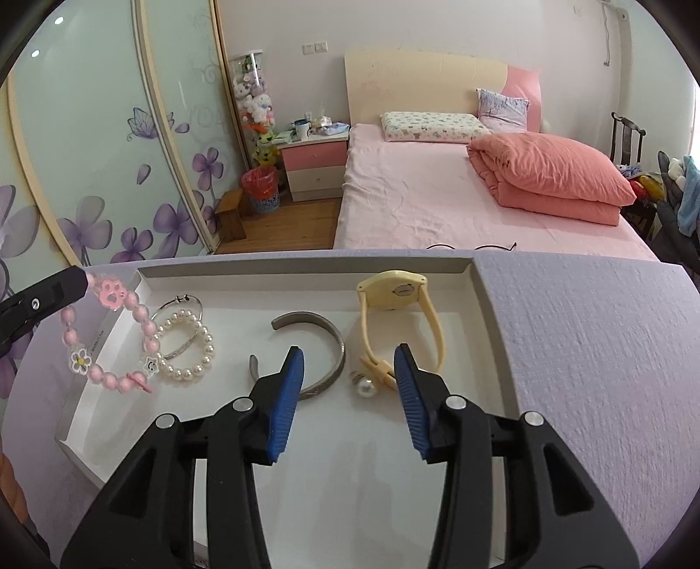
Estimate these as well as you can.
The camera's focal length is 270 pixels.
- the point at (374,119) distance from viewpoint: 1639 mm.
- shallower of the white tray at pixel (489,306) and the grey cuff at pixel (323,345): The white tray.
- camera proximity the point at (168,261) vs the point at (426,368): The point at (426,368).
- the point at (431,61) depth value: 1306 mm.
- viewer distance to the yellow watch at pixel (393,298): 183 mm.
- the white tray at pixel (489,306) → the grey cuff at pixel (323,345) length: 115 mm.
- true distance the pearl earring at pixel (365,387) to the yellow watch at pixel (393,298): 63 mm.
